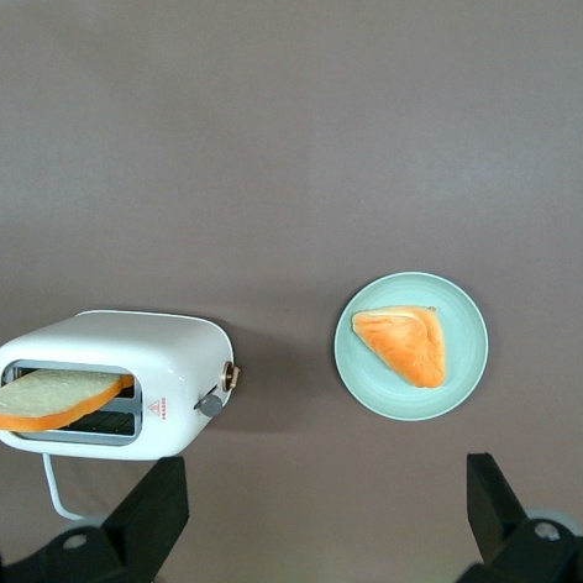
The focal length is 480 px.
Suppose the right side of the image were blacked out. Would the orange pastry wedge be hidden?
yes

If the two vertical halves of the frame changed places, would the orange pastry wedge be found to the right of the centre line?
no

